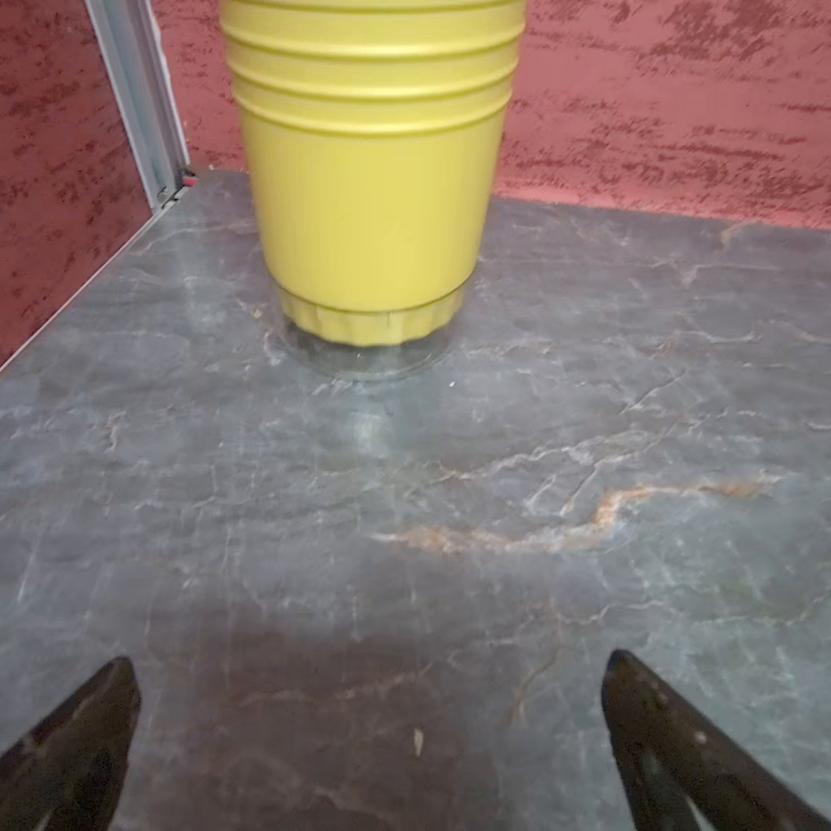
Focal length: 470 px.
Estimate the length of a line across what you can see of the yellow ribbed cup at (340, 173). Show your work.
True span ≈ 10.0 cm
Edge pixels: (248, 173), (495, 173)
Span in pixels = 495 - 248 = 247 px
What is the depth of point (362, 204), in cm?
17.4
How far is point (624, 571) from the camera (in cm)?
17.9
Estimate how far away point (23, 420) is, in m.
0.23
